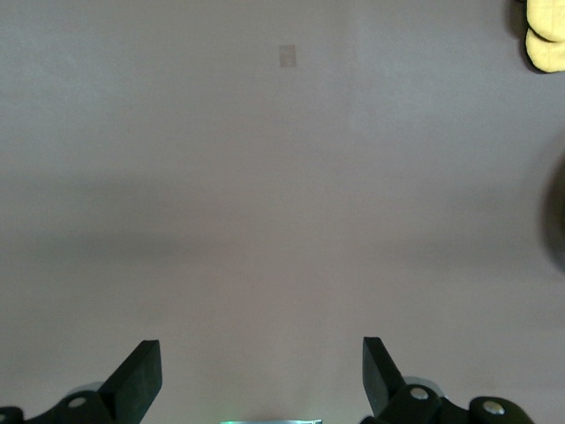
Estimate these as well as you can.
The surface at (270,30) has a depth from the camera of 47.3 cm.
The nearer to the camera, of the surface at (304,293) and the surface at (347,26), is the surface at (347,26).
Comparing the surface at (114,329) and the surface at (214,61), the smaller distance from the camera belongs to the surface at (214,61).
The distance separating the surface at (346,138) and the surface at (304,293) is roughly 26.3 cm.
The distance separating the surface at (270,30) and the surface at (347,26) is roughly 10.8 cm.
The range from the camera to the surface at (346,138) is 51.7 cm.
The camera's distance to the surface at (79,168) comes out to 49.9 cm.
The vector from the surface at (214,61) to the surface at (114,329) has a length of 45.7 cm.
